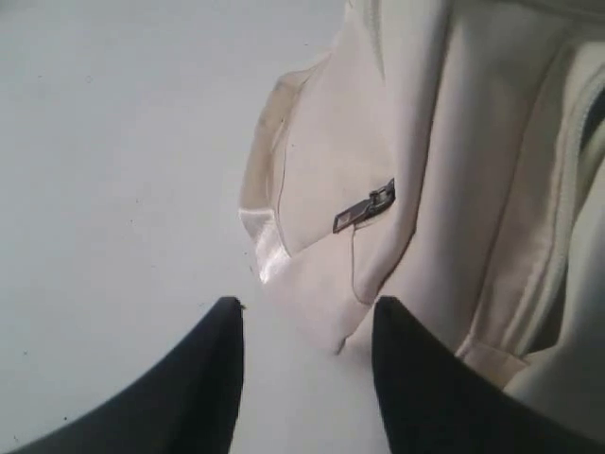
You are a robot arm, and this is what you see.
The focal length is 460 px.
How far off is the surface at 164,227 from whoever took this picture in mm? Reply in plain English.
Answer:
The z-distance from the camera to the surface at 164,227 is 286 mm.
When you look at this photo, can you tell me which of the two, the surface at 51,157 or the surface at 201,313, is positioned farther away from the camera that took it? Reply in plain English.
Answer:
Of the surface at 51,157 and the surface at 201,313, the one with the larger depth is the surface at 51,157.
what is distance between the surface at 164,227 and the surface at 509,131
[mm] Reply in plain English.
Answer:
Straight-line distance, the surface at 164,227 to the surface at 509,131: 213 mm.
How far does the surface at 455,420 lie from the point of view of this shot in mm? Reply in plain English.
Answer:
The camera is separated from the surface at 455,420 by 67 mm.
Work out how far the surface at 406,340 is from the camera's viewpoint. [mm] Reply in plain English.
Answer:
The range from the camera to the surface at 406,340 is 93 mm.
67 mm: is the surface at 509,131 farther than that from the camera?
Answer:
Yes.
